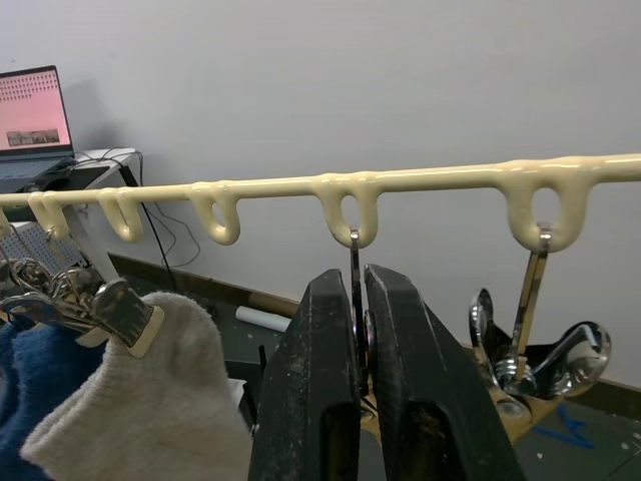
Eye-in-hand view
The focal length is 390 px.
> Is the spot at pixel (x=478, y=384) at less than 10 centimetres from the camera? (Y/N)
Y
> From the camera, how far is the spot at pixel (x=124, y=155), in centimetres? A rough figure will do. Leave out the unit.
98
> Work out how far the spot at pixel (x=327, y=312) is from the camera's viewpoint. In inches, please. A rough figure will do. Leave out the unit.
3
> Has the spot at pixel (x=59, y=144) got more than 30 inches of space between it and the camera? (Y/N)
Y
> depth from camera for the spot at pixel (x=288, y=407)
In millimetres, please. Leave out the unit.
60
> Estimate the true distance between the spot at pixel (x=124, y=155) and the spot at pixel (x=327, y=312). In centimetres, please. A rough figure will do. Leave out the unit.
105
